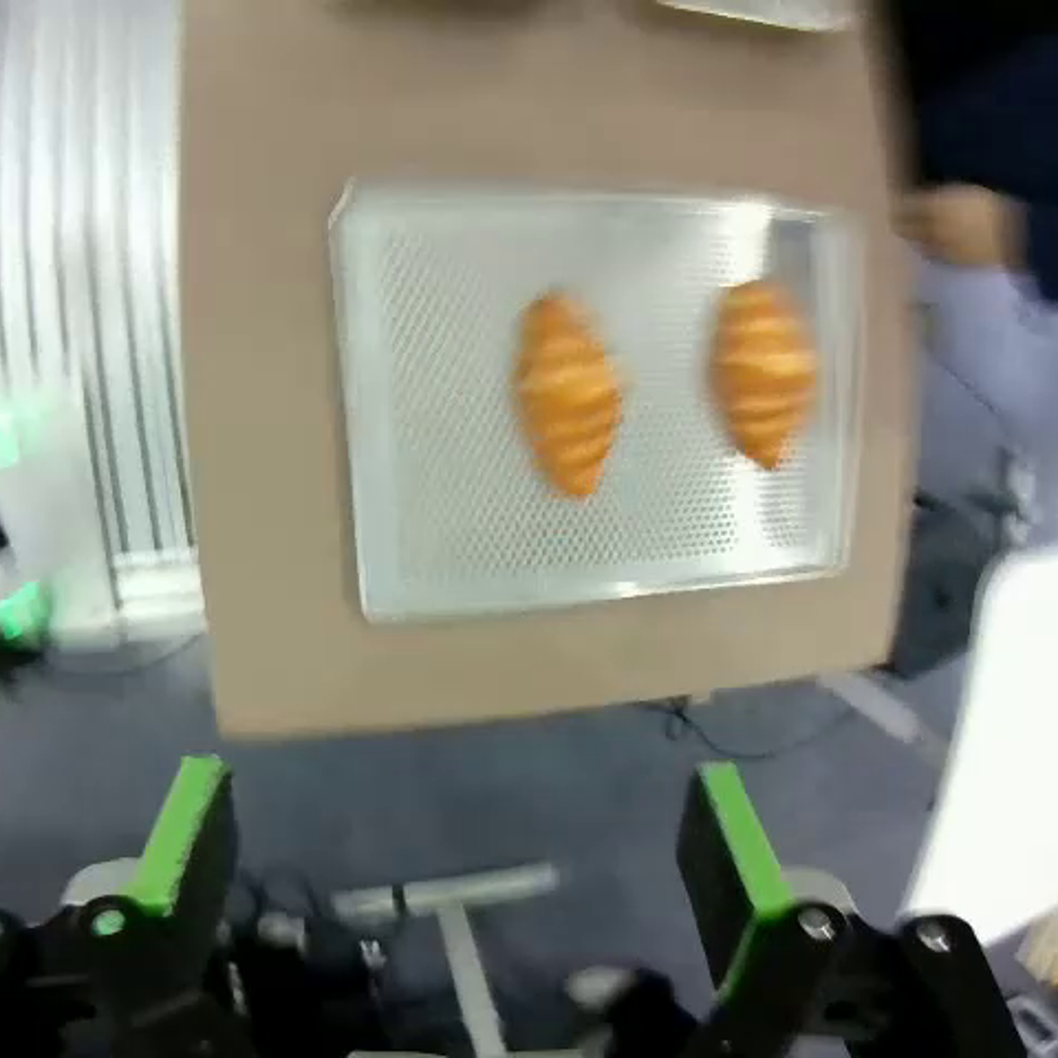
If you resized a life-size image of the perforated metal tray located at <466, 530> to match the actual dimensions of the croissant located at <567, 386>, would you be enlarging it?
No.
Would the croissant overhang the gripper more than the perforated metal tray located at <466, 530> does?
No.
